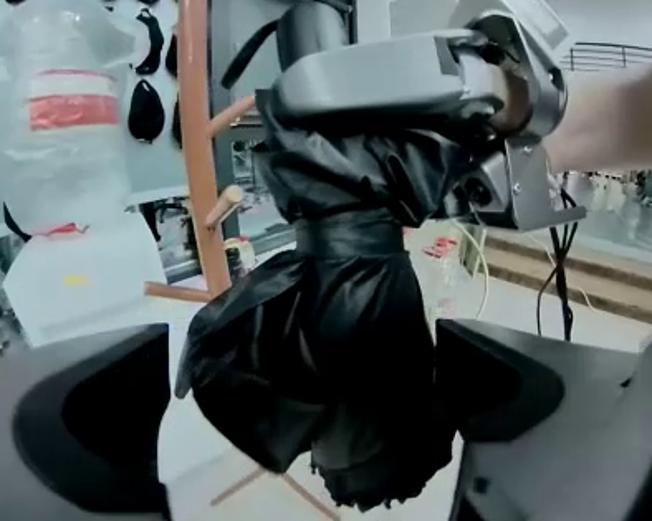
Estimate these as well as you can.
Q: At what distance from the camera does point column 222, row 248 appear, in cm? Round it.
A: 30 cm
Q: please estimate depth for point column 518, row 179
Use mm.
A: 114 mm
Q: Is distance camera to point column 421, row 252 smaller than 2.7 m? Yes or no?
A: yes
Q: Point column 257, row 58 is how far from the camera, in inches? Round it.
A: 36 in
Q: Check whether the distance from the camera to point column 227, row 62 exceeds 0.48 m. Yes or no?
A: yes
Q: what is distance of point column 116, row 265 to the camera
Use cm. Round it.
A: 38 cm
